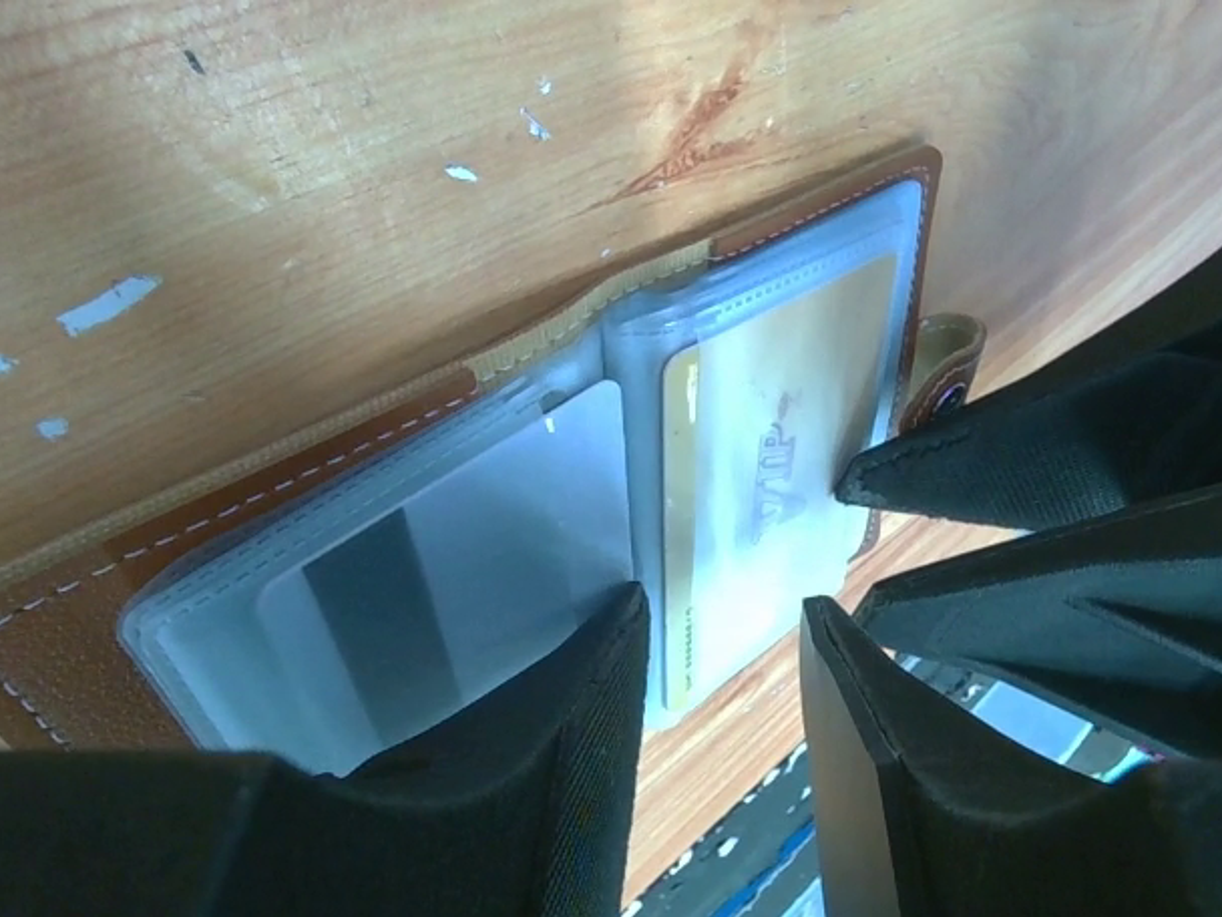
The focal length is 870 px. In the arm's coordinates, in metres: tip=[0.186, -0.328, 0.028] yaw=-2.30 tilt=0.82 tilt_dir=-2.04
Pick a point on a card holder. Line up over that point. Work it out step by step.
Card holder: pixel (75, 684)
Where the gripper would land: (690, 575)
Error right in the image: about -0.081 m
Error up in the image: about 0.037 m (measured parallel to the ground, though from here the point appears below the landing spot)
Image right, in the arm's axes = (cos(yaw), sin(yaw)) = (cos(-2.30), sin(-2.30)) = (-0.666, -0.746)
Image up, in the arm's axes = (-sin(yaw), cos(yaw)) = (0.746, -0.666)
Move = error right * image right + error up * image up = -0.081 * (-0.666, -0.746) + 0.037 * (0.746, -0.666) = (0.082, 0.036) m
Goal = tip + move = (0.186, -0.328) + (0.082, 0.036) = (0.268, -0.292) m
Distance to move = sqrt(0.082^2 + 0.036^2) = 0.090 m
Lined up to begin with (within 0.02 m)? 0.090 >= 0.02, so no
